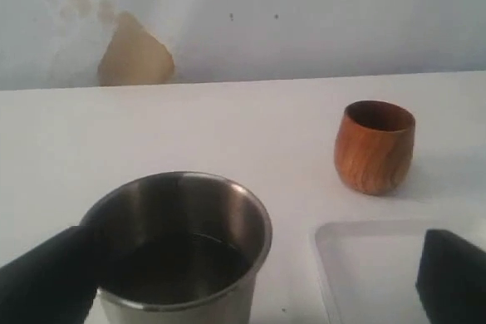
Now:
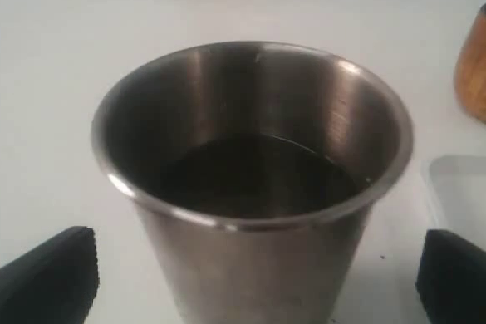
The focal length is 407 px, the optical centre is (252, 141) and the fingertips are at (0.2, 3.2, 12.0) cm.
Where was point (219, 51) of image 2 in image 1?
[153, 181]
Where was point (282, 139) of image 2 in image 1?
[199, 235]
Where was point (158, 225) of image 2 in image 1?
[114, 311]
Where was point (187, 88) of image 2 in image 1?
[131, 209]
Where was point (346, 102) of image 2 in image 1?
[238, 211]
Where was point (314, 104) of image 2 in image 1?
[219, 212]
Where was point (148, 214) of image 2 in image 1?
[107, 304]
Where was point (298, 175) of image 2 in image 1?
[213, 261]
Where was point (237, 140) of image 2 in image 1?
[168, 240]
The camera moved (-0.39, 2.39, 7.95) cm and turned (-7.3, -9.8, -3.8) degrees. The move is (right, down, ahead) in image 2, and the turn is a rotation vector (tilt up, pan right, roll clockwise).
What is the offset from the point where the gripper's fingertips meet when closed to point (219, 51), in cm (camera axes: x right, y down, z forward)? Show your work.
In image 1: (153, 181)
Lens distortion: small
With the camera's turn undone = (153, 181) rotated by (7.3, 9.8, 3.8) degrees = (224, 124)
Shift in y = 124 - 51 = 73 px
Pixels from centre = 124 - 141 = -17 px
Depth = (focal length * move down - pixels from centre * move ahead) / shift = (407 * 2.39 - (-17) * 7.95) / 73 = (972.73 - (-135.15)) / 73 = 1107.88 / 73 = 15.2 cm
Right of the camera = (x - centre x) * depth / focal length = (219 - 252) * 15.2 / 407 = -1.2 cm
Down from the camera = (y - centre y) * depth / focal length = (51 - 141) * 15.2 / 407 = -3.4 cm
From the fingertips = (right, down, depth) - fingertips = (-1.2, -3.4, 15.2) - (0.2, 3.2, 12.0) = (-1.4, -6.6, 3.2) cm
Between the fingers? no
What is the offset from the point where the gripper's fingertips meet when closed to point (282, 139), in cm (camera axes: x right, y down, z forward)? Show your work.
In image 1: (199, 235)
Lens distortion: small
With the camera's turn undone = (199, 235) rotated by (7.3, 9.8, 3.8) degrees = (265, 180)
Shift in y = 180 - 139 = 41 px
Pixels from centre = 180 - 141 = 39 px
Depth = (focal length * move down - pixels from centre * move ahead) / shift = (407 * 2.39 - 39 * 7.95) / 41 = (972.73 - 310.05) / 41 = 662.68 / 41 = 16.2 cm
Right of the camera = (x - centre x) * depth / focal length = (282 - 252) * 16.2 / 407 = 1.2 cm
Down from the camera = (y - centre y) * depth / focal length = (139 - 141) * 16.2 / 407 = -0.1 cm
From the fingertips = (right, down, depth) - fingertips = (1.2, -0.1, 16.2) - (0.2, 3.2, 12.0) = (1.0, -3.3, 4.2) cm
Between the fingers? no
